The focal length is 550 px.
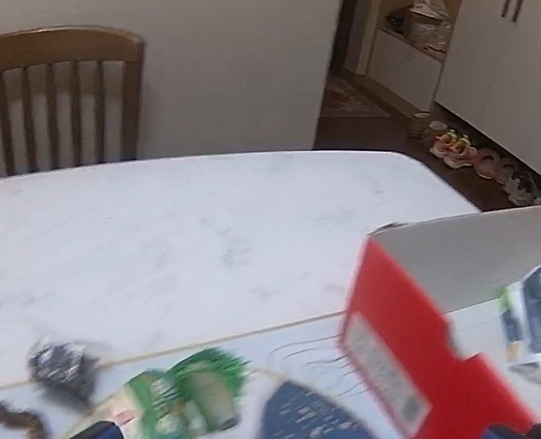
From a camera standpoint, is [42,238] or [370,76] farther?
[370,76]

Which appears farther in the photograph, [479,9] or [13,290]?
[479,9]

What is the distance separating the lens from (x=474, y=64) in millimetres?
2449

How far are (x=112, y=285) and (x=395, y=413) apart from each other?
0.855ft

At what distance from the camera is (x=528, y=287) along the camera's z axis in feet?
1.556

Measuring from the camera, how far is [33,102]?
1.102 m

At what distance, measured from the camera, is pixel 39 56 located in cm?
101.9

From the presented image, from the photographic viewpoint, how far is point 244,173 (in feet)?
2.133

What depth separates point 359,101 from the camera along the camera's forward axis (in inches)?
120.61

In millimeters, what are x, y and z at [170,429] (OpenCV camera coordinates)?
(-62, 124, 307)

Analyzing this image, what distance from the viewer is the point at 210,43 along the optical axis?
1295 mm

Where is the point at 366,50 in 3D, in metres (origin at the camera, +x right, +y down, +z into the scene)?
(0.565, -1.042, 3.198)

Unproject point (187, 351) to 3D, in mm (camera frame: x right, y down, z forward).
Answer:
(-65, 101, 411)

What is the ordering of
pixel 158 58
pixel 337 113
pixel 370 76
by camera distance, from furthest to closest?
1. pixel 370 76
2. pixel 337 113
3. pixel 158 58

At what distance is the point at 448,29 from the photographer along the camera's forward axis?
2.649 metres

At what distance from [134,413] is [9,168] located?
0.973 metres

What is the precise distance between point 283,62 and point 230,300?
106.5 cm

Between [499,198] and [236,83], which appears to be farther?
[499,198]

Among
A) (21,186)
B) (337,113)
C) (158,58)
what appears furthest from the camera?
(337,113)

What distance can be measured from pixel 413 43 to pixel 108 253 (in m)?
2.729

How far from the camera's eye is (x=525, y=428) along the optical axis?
255 millimetres

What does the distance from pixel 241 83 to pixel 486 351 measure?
1.092 metres

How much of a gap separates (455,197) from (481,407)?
0.432 m
